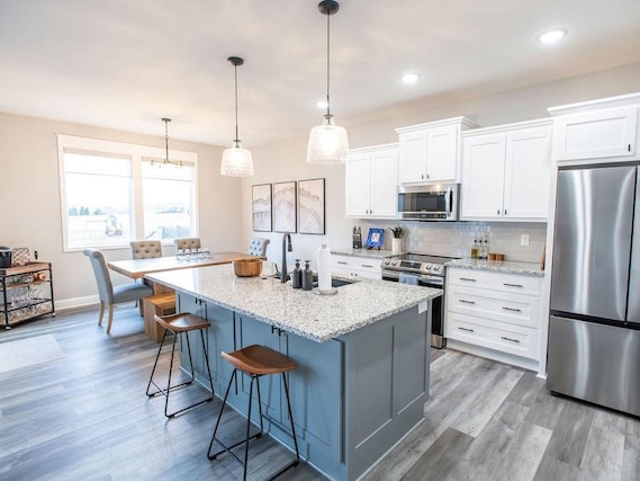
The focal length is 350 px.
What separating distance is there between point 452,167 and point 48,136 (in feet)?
17.8

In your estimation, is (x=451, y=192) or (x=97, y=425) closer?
(x=97, y=425)

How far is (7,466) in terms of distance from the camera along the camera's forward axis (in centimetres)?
204

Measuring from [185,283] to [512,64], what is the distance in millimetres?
3305

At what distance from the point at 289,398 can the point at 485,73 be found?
10.5 feet

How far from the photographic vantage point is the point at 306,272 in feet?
7.88

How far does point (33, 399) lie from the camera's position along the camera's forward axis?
2759 mm

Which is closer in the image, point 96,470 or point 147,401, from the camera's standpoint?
point 96,470

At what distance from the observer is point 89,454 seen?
2.13 m

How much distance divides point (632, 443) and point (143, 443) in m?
3.09

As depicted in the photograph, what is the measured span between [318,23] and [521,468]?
3.04 metres

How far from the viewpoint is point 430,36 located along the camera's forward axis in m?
2.52

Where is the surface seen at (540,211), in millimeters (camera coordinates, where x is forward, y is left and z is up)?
(3167, -2056, 272)

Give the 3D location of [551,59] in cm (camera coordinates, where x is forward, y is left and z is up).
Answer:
(284, -194, 151)

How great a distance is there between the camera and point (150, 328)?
13.2 feet

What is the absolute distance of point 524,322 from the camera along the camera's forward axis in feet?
10.1

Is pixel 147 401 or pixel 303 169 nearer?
pixel 147 401

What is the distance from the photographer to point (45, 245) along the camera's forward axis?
197 inches

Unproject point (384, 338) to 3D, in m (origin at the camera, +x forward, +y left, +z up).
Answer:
(1.99, -0.37, -0.57)

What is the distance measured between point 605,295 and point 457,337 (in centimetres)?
140

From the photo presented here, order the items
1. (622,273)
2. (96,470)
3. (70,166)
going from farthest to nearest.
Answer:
(70,166)
(622,273)
(96,470)

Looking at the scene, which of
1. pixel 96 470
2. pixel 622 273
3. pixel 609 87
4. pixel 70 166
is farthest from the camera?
pixel 70 166

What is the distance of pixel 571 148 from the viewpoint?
264 centimetres
